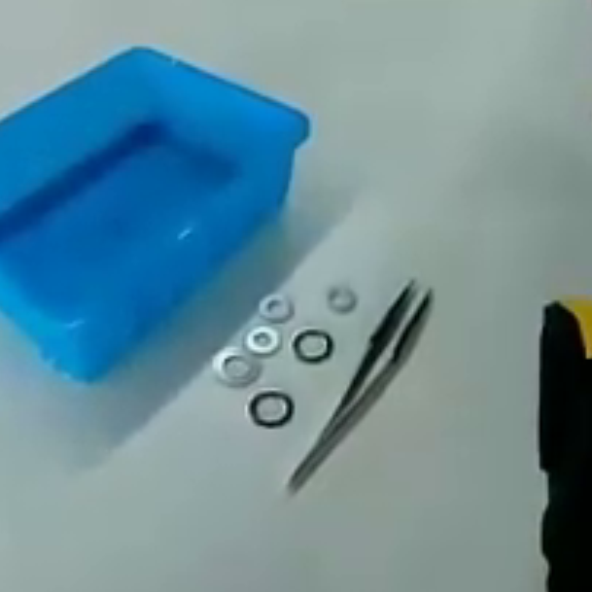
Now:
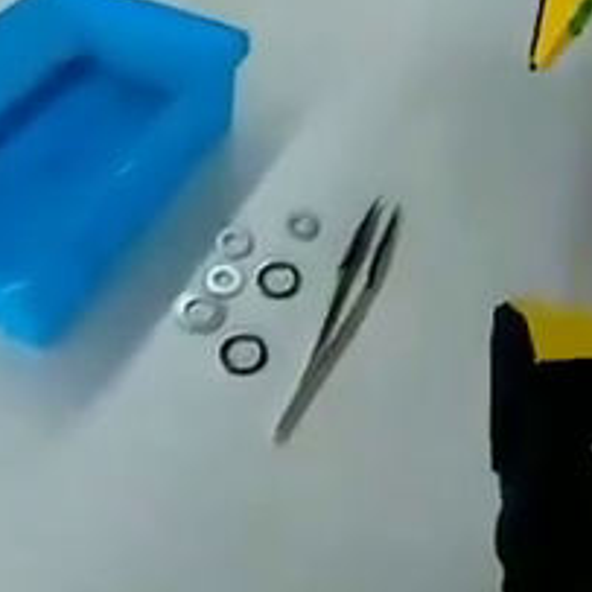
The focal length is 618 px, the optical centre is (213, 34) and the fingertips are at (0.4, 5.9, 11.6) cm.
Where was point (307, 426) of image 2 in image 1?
[322, 477]
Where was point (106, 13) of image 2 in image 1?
[178, 84]
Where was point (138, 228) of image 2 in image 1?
[189, 287]
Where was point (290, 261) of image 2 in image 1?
[325, 329]
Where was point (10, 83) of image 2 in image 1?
[84, 140]
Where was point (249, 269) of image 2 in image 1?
[286, 334]
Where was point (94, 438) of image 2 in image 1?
[126, 472]
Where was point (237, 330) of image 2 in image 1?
[269, 387]
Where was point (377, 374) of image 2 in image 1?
[393, 437]
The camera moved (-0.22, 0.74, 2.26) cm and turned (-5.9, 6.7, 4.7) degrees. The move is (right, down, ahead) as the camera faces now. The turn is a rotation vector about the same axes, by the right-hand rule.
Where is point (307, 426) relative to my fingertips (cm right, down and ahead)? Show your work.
In image 1: (322, 477)
Lens distortion: too large to triangulate
Depth by eye ≈ 18.0 cm
Right of the camera ≈ 3.2 cm
Down from the camera ≈ 13.5 cm
From the fingertips = (right, down, depth) - fingertips = (3.2, 13.5, 18.0) - (0.4, 5.9, 11.6) = (2.8, 7.6, 6.4) cm
Between the fingers? no
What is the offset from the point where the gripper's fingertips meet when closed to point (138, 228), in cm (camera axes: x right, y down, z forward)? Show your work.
In image 1: (189, 287)
Lens distortion: too large to triangulate
Depth by eye ≈ 24.5 cm
Right of the camera ≈ -3.1 cm
Down from the camera ≈ 8.1 cm
From the fingertips = (right, down, depth) - fingertips = (-3.1, 8.1, 24.5) - (0.4, 5.9, 11.6) = (-3.5, 2.2, 12.9) cm
Between the fingers? no
